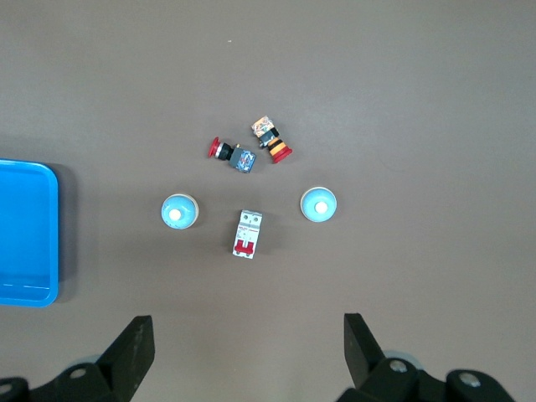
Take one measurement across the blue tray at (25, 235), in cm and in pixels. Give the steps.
Real span ≈ 26.0 cm
Edges: (29, 162), (29, 306)
Span in the image = 306 - 162 = 144 px
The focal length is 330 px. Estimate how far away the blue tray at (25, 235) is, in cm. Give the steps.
Depth = focal length · real span / span in the image = 330 · 26.0 / 144 = 59.6 cm
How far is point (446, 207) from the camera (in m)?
0.593
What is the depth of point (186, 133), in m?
0.570
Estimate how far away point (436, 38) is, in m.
0.547
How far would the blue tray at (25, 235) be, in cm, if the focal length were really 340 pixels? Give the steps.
Depth = focal length · real span / span in the image = 340 · 26.0 / 144 = 61.4 cm
